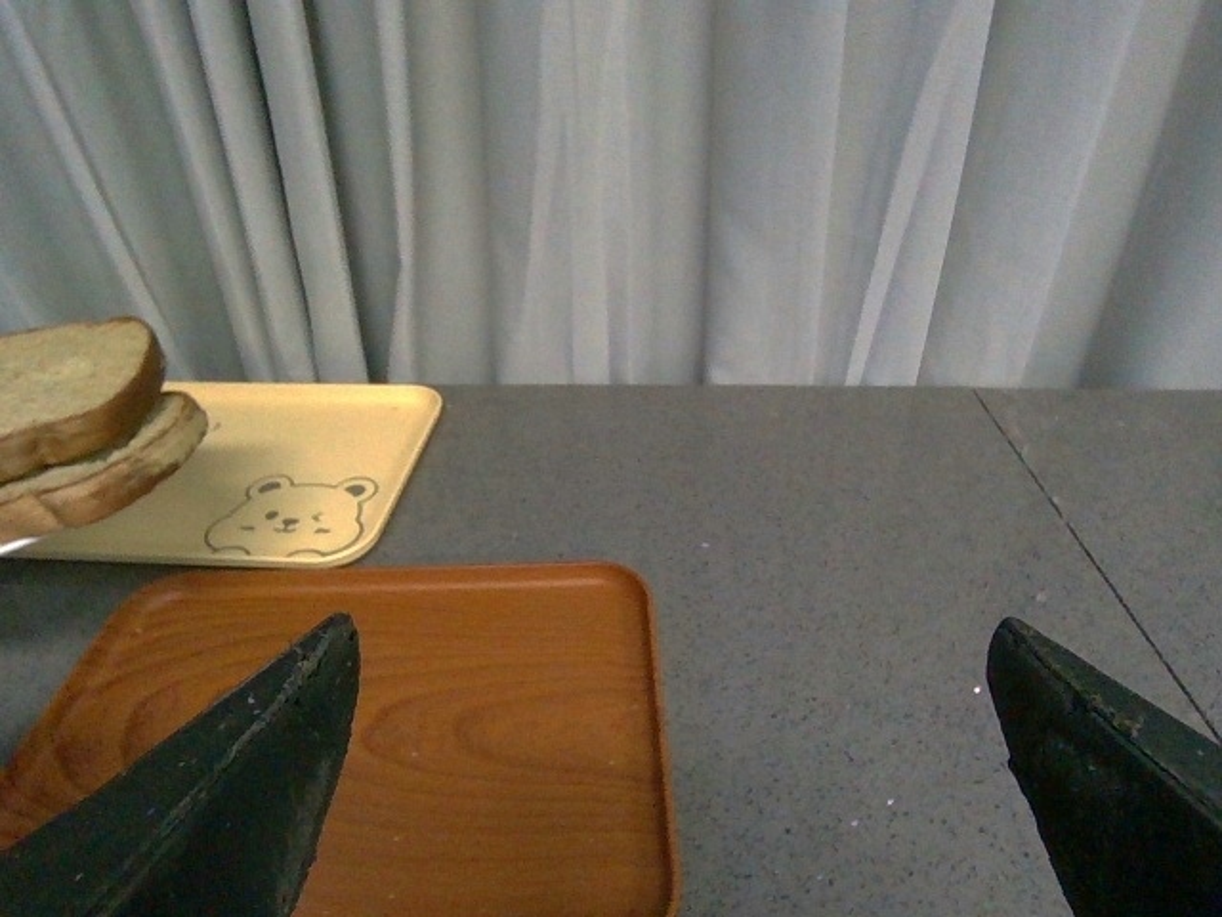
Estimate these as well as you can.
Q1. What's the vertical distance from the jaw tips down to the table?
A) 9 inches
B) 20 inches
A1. A

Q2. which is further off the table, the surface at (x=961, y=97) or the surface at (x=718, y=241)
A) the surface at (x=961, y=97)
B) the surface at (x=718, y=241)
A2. A

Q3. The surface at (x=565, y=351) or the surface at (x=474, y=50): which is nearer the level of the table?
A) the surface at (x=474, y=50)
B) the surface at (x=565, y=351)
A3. B

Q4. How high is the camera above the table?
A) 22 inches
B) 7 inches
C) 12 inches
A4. C

